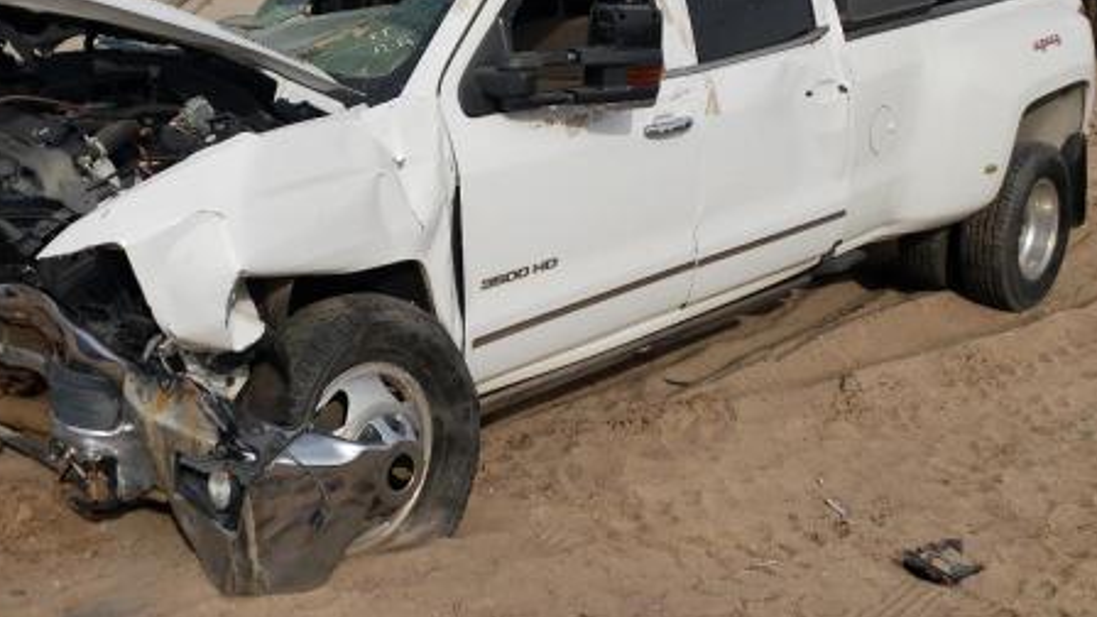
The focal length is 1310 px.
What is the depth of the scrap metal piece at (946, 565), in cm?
394.7
